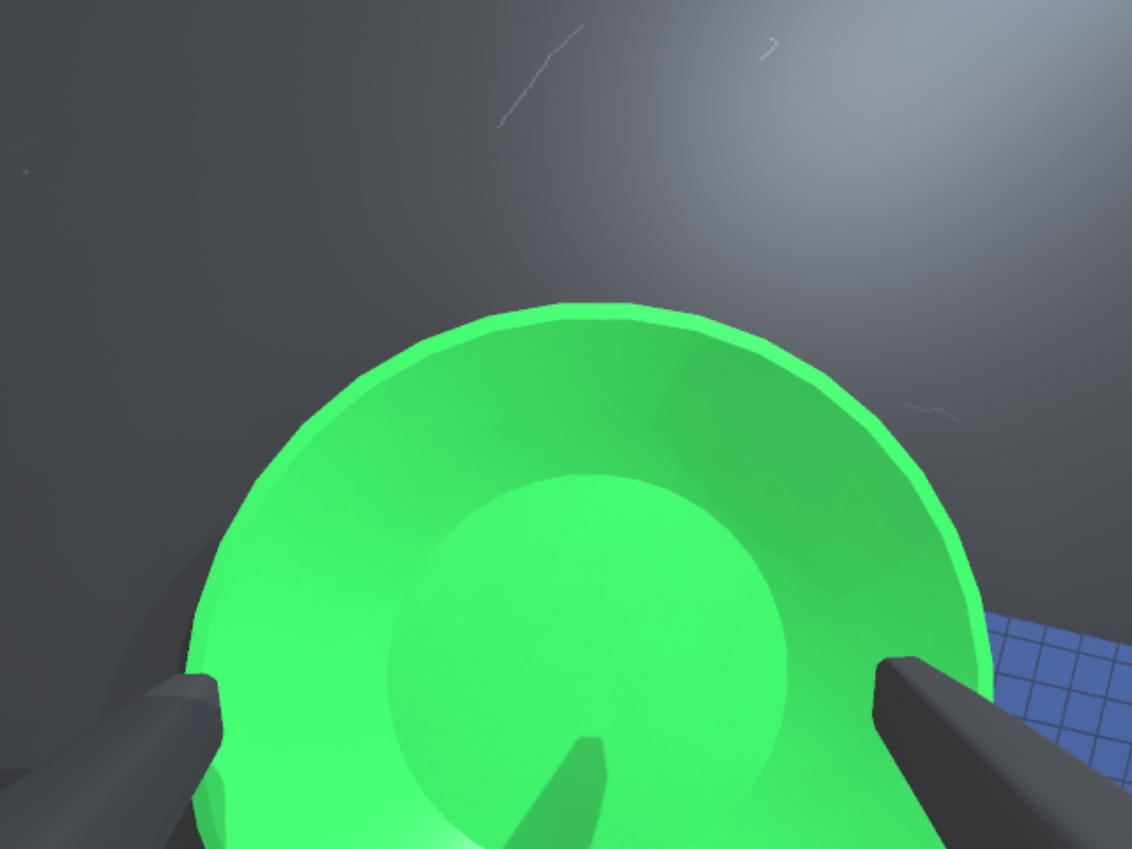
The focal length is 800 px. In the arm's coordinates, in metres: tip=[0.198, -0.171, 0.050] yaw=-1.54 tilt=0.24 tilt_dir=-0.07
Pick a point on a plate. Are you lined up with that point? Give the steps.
Plate: pixel (579, 602)
Going straight down, the gripper lands at: (540, 584)
Gap right in the image ≈ 0.008 m
Gap up in the image ≈ -0.003 m
Image right, in the arm's axes = (cos(yaw), sin(yaw)) = (cos(-1.54), sin(-1.54)) = (0.031, -1.000)
Image up, in the arm's axes = (-sin(yaw), cos(yaw)) = (1.000, 0.031)
Move = gap right · image right + gap up · image up = 0.008 · (0.031, -1.000) + (-0.003) · (1.000, 0.031) = (-0.003, -0.008) m
Goal = tip + move = (0.198, -0.171) + (-0.003, -0.008) = (0.195, -0.179) m
Length of the move = √((-0.003)² + (-0.008)²) = 0.009 m
Lined up (within 0.02 m)? 0.009 < 0.02, so yes
